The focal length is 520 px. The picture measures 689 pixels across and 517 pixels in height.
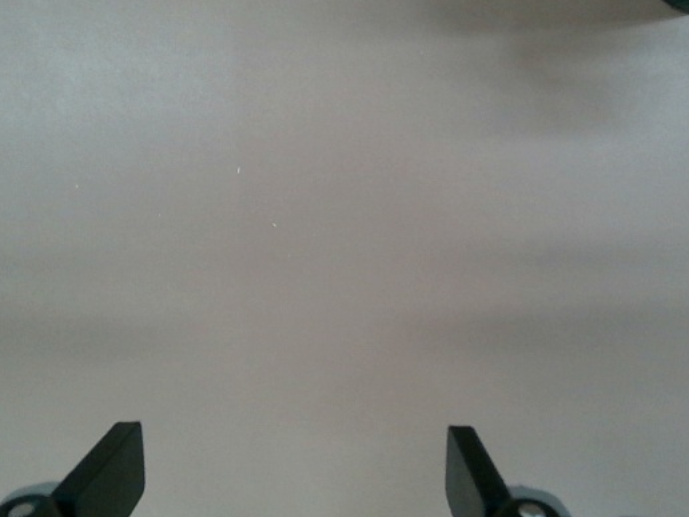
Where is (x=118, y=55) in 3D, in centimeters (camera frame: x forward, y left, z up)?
(50.6, 22.7, 20.3)

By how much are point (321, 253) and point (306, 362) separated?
0.417ft

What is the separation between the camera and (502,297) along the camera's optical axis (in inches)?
22.18

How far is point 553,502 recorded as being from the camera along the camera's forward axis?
2.037ft

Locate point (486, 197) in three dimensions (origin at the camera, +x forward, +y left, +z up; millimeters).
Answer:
(539, -147, 64)

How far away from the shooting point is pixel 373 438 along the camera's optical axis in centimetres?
60.2

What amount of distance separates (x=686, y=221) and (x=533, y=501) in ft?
1.794

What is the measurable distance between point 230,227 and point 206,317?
0.105 metres

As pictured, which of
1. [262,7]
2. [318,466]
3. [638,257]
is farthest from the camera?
[318,466]

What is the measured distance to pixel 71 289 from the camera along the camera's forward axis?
562mm

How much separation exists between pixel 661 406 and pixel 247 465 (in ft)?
1.580

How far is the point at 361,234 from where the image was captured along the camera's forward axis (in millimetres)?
548

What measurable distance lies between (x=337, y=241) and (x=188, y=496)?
36.2cm

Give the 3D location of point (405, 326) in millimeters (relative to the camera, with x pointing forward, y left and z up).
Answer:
(571, -66, -75)

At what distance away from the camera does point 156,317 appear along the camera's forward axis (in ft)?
1.867

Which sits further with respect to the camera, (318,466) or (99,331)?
(318,466)

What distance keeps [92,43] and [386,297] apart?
0.397 meters

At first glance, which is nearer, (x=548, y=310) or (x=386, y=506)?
(x=548, y=310)

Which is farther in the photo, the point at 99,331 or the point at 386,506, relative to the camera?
the point at 386,506

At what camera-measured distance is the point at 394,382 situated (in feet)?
1.924

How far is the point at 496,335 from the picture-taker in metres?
0.573

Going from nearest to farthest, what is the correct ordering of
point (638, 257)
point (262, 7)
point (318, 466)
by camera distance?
point (262, 7) → point (638, 257) → point (318, 466)

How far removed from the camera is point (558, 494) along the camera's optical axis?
618 millimetres
